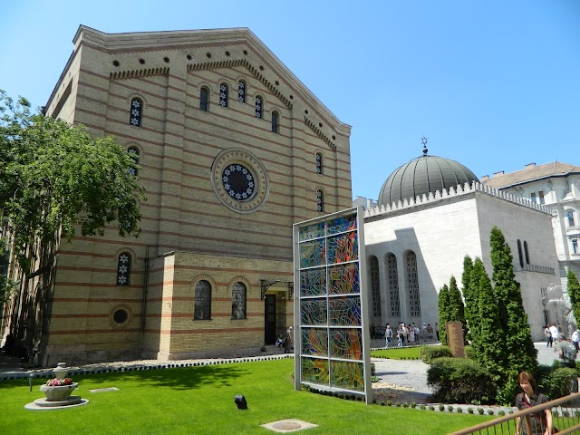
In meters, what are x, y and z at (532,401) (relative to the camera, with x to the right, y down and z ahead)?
(4.17, 3.17, 7.05)

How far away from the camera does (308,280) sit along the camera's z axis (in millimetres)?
14695

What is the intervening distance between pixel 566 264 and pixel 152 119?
50.2 meters

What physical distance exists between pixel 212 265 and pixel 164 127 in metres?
9.48

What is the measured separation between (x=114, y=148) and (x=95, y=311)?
28.4ft

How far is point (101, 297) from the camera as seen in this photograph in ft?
70.8

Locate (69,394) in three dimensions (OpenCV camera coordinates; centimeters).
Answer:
(-640, 514, 1189)

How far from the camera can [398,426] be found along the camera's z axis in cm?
945

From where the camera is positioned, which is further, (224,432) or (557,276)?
(557,276)

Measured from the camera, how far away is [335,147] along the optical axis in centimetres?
3453

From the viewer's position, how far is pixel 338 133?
1378 inches

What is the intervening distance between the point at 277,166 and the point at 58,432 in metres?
23.1

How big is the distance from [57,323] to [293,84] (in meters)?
23.4

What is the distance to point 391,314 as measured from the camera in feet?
117

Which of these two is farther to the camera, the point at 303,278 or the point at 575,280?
the point at 575,280

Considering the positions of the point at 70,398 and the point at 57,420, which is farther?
the point at 70,398

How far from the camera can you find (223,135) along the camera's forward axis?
91.7 ft

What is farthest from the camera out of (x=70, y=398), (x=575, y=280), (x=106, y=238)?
(x=106, y=238)

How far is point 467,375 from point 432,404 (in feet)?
4.47

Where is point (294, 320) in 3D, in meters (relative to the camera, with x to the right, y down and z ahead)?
(0.18, 3.74, 14.91)

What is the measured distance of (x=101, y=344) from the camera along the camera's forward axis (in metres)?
21.2

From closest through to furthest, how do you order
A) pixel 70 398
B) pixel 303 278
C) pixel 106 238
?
pixel 70 398, pixel 303 278, pixel 106 238

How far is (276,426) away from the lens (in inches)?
383
